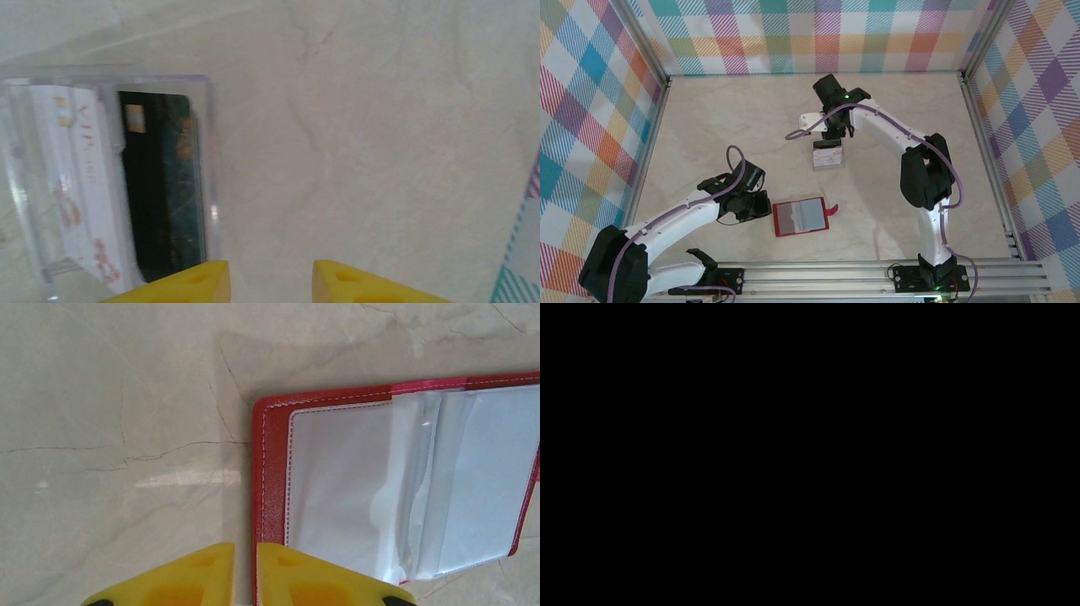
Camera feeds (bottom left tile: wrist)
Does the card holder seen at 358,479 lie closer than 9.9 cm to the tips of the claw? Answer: Yes.
